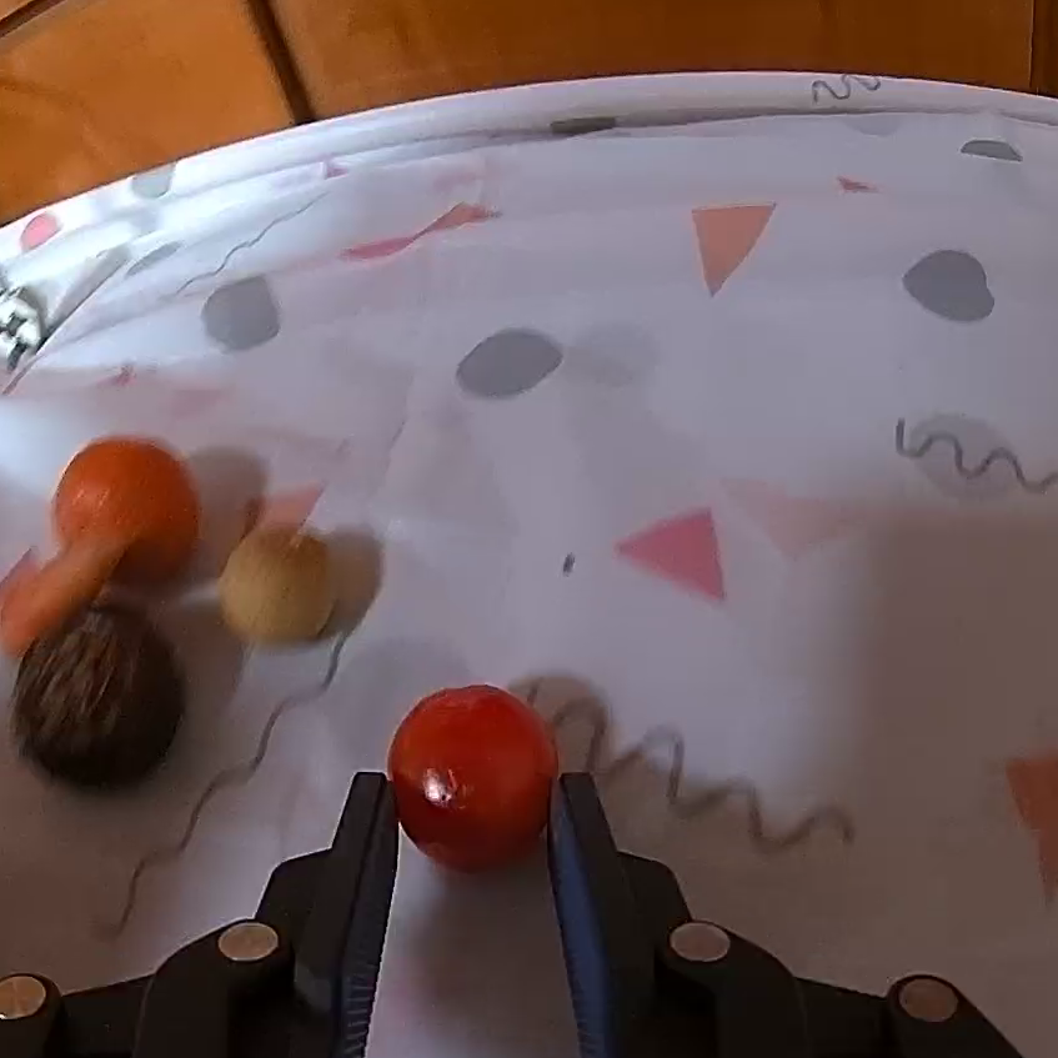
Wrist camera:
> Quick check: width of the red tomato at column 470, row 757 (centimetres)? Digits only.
2.5
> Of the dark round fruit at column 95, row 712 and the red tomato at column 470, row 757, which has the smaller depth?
red tomato
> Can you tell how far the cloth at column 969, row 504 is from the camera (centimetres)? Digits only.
15.0
